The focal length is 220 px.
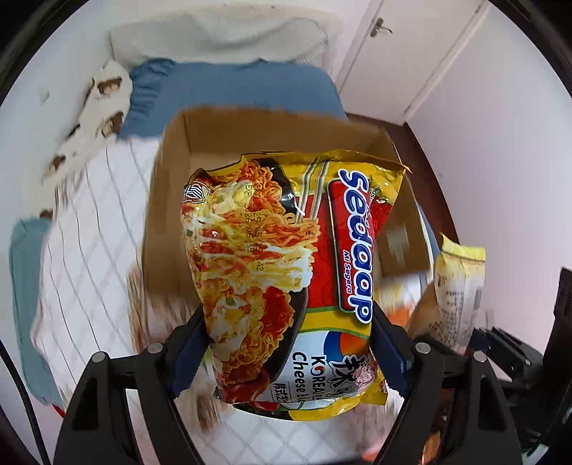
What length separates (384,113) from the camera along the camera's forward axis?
5.023 ft

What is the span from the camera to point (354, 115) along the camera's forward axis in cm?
153.5

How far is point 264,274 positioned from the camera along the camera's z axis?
8.6 cm

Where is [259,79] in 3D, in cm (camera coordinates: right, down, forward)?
(-13.9, -81.8, 89.1)

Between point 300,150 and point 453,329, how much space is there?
30.4cm

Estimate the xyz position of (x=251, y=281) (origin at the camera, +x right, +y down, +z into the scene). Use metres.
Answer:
(-0.014, 0.016, 0.086)

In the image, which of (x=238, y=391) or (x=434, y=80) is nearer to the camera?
(x=238, y=391)

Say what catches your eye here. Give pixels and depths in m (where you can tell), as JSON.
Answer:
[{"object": "white pillow", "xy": [222, 36]}, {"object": "yellow snack bag", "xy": [458, 286]}, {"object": "white quilted cloth", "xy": [89, 250]}, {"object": "open cardboard box", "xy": [172, 200], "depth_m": 0.230}, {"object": "blue cover", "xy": [229, 89], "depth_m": 0.829}, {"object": "white door", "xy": [411, 50]}]

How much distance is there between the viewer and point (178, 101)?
2.469 ft

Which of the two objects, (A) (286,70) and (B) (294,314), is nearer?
(B) (294,314)

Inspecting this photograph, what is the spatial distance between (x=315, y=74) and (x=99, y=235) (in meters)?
1.315

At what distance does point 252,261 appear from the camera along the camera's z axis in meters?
0.087

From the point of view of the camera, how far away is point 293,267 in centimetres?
8.6

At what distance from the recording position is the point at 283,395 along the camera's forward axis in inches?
3.37

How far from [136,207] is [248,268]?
0.888 ft

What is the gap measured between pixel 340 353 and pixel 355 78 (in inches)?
67.79

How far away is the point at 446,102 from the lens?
3.606 ft

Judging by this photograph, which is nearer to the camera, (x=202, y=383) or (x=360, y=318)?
(x=360, y=318)
